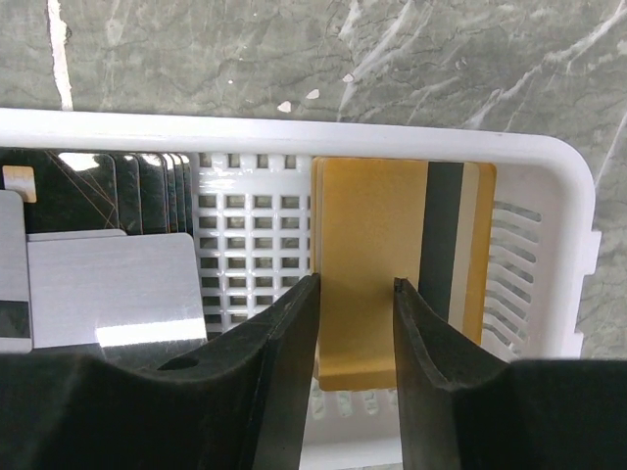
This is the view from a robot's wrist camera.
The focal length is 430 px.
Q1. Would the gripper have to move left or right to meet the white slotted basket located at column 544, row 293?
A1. Right

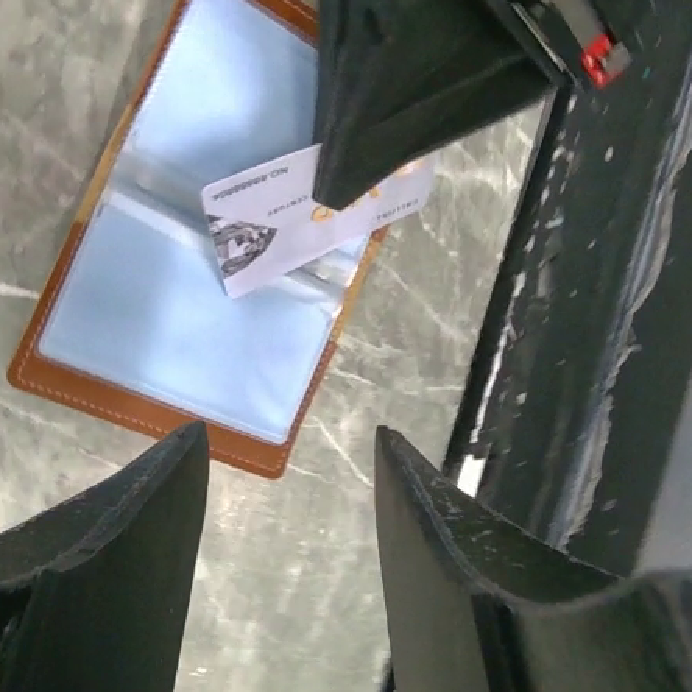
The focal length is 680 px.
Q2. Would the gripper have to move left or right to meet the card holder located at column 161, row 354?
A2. Left

